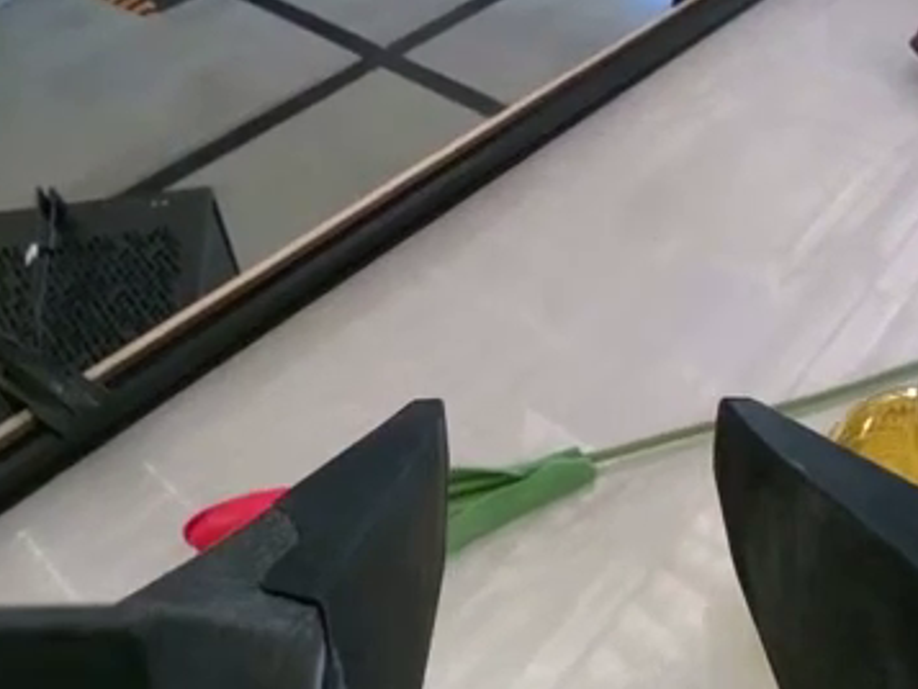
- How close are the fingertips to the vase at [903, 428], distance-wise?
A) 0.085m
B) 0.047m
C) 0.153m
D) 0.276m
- C
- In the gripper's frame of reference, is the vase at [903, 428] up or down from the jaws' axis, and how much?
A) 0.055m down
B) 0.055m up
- A
